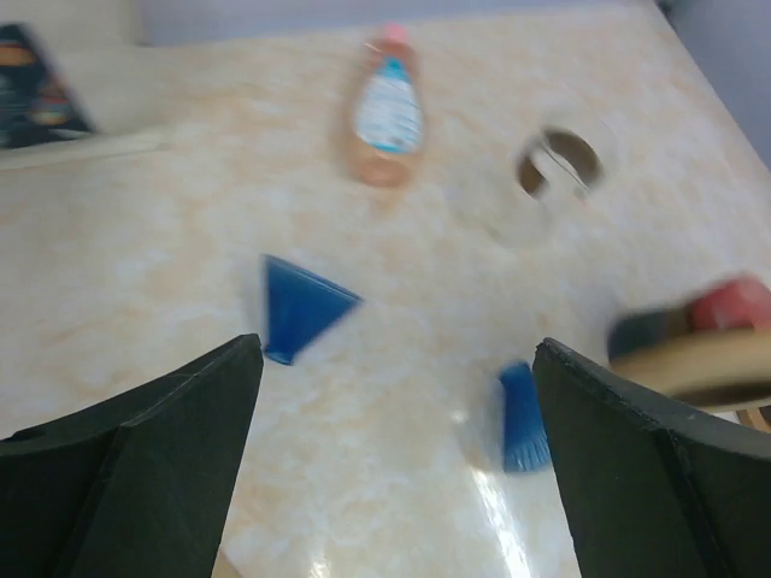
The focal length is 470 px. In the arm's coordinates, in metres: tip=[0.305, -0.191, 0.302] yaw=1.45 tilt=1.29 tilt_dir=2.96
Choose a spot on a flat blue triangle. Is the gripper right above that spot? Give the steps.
Flat blue triangle: at (300, 307)
Spot straight below the gripper: (332, 442)
Offset right in the picture ≈ -0.037 m
Offset up in the picture ≈ 0.119 m
Picture right, in the arm's axes = (cos(yaw), sin(yaw)) = (cos(1.45), sin(1.45)) = (0.121, 0.993)
Picture up, in the arm's axes = (-sin(yaw), cos(yaw)) = (-0.993, 0.121)
Move = offset right × picture right + offset up × picture up = -0.037 × (0.121, 0.993) + 0.119 × (-0.993, 0.121) = (-0.123, -0.022) m
Target = tip + move = (0.305, -0.191) + (-0.123, -0.022) = (0.182, -0.213) m
Distance to move = √((-0.123)² + (-0.022)²) = 0.125 m
Lined up (within 0.02 m)? 0.125 ≥ 0.02, so no
